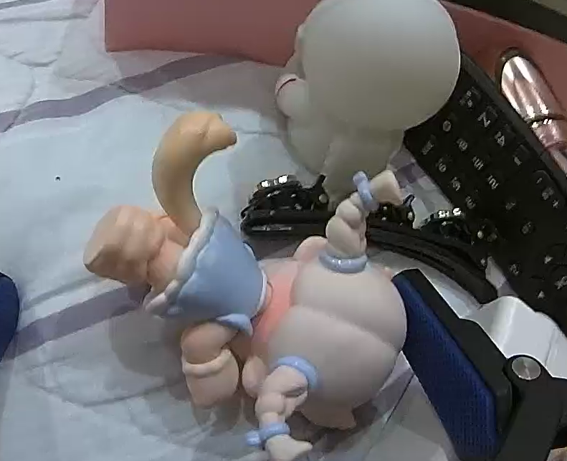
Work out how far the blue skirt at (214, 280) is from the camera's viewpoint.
Approximately 3.4in.
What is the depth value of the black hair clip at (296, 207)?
Approximately 5.1in.
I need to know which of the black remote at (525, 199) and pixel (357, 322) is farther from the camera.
The black remote at (525, 199).
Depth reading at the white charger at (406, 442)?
Approximately 3.9in.
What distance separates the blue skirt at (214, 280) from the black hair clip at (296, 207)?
Approximately 1.9in.
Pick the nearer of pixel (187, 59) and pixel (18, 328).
Pixel (18, 328).
